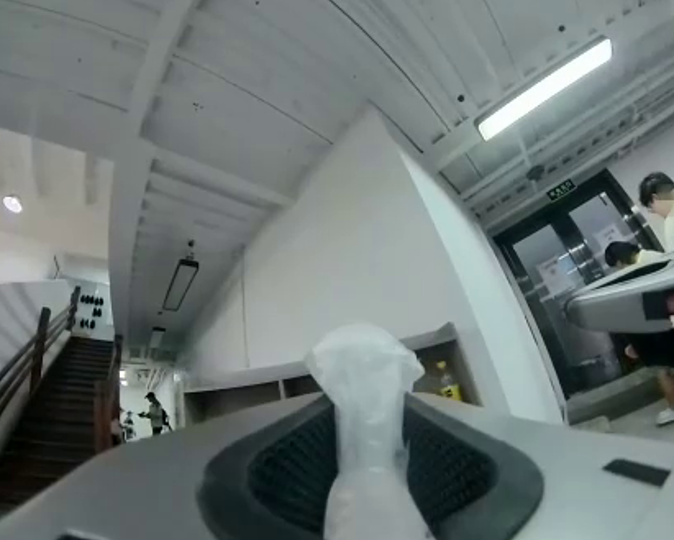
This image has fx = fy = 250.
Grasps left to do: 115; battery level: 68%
What's the straight distance from the spot seen at column 368, row 450 over to point column 530, row 389? Roughly is fine. Spell it out.

one thousand three hundred eighty-four millimetres

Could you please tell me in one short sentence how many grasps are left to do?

There are 115 grasps left to do.

Checking: how far is point column 414, row 112 from my camera right now? Roughly is fine. Spell it out.

one thousand six hundred twenty-five millimetres

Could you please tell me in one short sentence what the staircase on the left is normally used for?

It is normally used for walking up or down between floors.

depth from camera for point column 181, row 319
Roughly is fine. Spell it out.

three thousand six hundred sixty-seven millimetres

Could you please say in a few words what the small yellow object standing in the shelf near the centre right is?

A yellow bottle.

Camera-to-point column 387, row 319 range? Roughly is fine. Spell it out.

one thousand one hundred millimetres

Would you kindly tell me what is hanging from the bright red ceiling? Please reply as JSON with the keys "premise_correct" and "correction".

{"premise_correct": false, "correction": "The ceiling is white or pale grey, not bright red, and light fixtures are mounted on it."}

